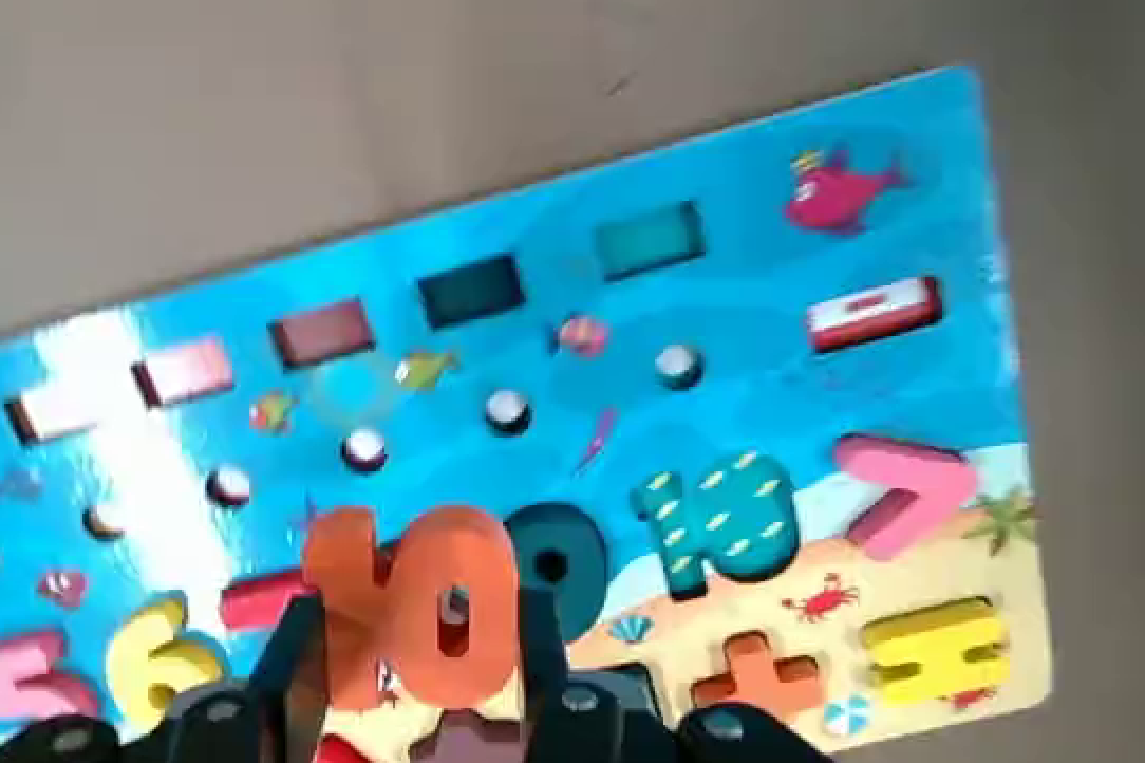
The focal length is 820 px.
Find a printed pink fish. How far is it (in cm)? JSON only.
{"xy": [833, 193], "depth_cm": 19.4}
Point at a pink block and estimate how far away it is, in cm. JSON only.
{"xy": [930, 482], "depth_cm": 20.5}
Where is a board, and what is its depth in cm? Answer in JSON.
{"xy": [687, 387], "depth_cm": 20.8}
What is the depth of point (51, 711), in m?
0.23
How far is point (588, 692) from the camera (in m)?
0.11
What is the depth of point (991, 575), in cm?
21.9
